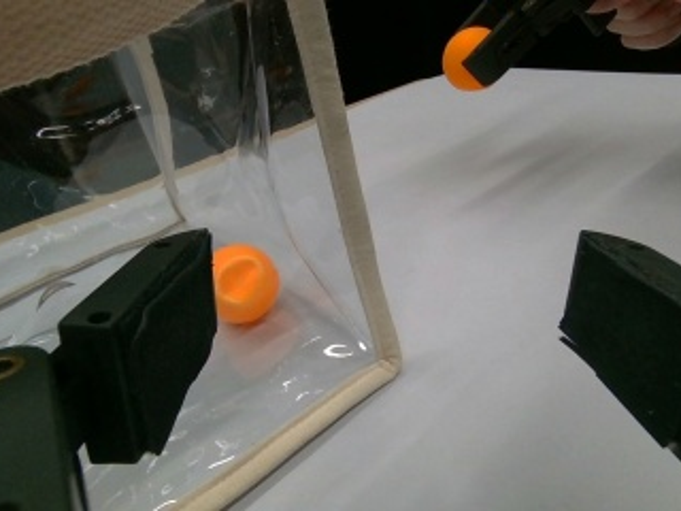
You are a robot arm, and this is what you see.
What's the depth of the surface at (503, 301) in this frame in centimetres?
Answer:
23.0 centimetres
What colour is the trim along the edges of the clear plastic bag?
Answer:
Beige
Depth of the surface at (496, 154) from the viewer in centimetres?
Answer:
39.7 centimetres
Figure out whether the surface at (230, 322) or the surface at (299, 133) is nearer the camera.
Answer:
The surface at (299, 133)
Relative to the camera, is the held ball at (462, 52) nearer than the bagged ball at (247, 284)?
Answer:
No
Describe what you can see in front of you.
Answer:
Between your black gripper jaws is a clear plastic bag with beige edging and an orange ball inside it, on a white surface, while another black gripper near a person's hand holds a second orange ball at the upper right.
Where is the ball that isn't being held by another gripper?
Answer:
It is inside the clear plastic bag on the table.
